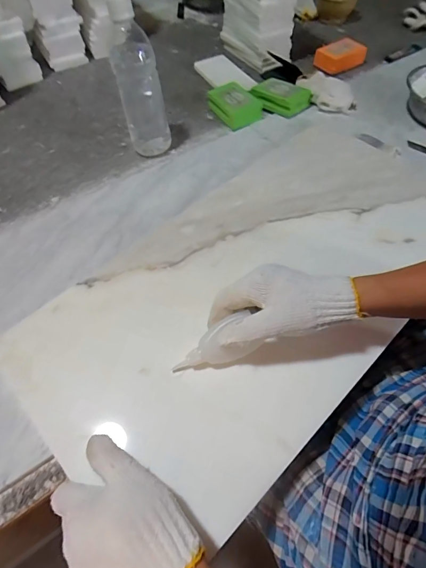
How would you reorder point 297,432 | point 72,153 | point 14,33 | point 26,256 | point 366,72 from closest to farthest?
point 297,432
point 26,256
point 72,153
point 14,33
point 366,72

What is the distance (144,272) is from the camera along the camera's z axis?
16.96 inches

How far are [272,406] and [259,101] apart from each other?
542 millimetres

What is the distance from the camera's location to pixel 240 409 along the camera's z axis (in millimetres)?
343

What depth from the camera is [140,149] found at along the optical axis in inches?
22.64

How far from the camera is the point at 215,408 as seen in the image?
0.342 m

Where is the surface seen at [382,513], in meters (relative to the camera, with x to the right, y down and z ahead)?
(0.143, 0.194, 0.293)

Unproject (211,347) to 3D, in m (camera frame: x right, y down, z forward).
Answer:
(-0.002, 0.063, 0.345)

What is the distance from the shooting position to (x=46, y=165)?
58.1 cm

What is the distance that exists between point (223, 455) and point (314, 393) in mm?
109

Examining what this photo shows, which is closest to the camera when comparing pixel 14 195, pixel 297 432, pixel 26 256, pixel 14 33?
pixel 297 432

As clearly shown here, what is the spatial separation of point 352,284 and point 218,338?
0.447 feet

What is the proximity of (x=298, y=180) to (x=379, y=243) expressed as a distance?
147 millimetres

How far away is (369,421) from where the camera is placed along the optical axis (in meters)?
0.373

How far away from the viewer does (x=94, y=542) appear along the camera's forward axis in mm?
248

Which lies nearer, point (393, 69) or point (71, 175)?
point (71, 175)

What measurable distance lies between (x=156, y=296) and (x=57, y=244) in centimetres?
17.4

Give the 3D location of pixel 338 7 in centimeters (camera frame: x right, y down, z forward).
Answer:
(30.6, -67.3, 84.3)

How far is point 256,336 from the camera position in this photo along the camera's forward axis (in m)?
0.322

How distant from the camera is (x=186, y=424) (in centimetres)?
33.2

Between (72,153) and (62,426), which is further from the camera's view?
(72,153)

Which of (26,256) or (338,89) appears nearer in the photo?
(26,256)

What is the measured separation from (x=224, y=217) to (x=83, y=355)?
0.253m
